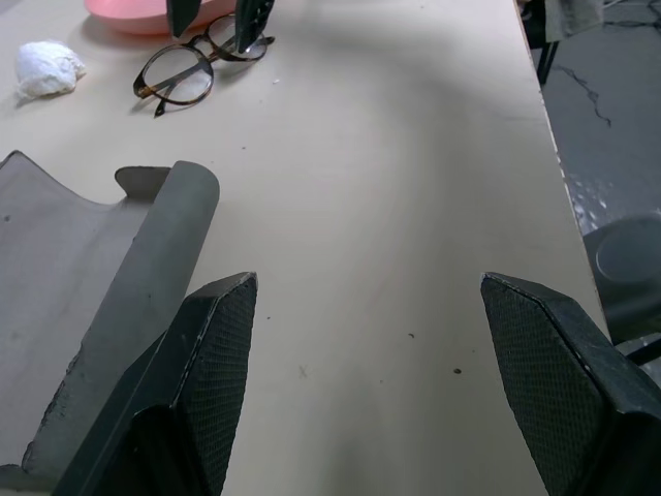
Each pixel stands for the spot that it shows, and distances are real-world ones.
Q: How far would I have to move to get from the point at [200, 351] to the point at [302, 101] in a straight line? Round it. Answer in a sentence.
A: The real-world distance between the point at [200, 351] and the point at [302, 101] is approximately 25 centimeters.
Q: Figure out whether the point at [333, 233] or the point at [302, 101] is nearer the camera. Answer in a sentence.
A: When the point at [302, 101] and the point at [333, 233] are compared by distance to the camera, the closer is the point at [333, 233].
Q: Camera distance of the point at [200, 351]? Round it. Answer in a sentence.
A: The distance from the camera to the point at [200, 351] is 7 centimeters.
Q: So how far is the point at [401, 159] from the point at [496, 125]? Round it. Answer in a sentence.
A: Measured in 3D, the distance from the point at [401, 159] to the point at [496, 125] is 6 centimeters.
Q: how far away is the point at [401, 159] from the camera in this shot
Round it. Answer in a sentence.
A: Seen from the camera, the point at [401, 159] lies at a depth of 23 centimeters.
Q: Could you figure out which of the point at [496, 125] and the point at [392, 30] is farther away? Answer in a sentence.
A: Of the point at [496, 125] and the point at [392, 30], the one sitting further away is the point at [392, 30].
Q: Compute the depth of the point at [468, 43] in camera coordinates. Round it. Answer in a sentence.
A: The camera is separated from the point at [468, 43] by 31 centimeters.
